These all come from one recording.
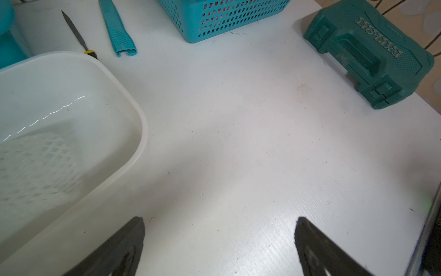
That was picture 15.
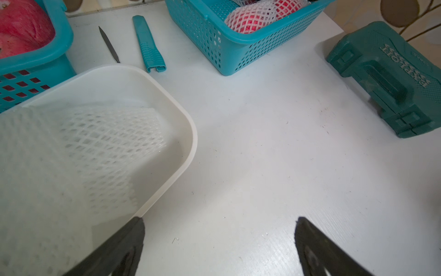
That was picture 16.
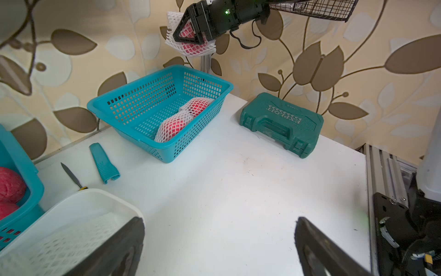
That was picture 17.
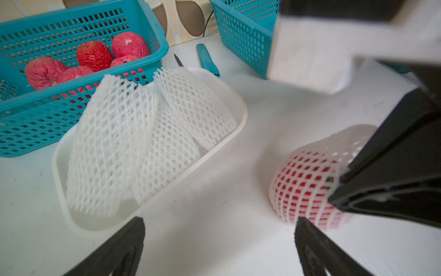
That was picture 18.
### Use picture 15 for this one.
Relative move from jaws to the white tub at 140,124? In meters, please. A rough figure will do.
left: 0.09 / up: 0.02 / forward: 0.10

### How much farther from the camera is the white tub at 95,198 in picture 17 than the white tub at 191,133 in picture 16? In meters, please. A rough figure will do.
0.09

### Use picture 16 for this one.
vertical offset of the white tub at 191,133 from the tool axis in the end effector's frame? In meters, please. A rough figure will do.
up: 0.01

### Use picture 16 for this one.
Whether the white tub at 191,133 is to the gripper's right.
no

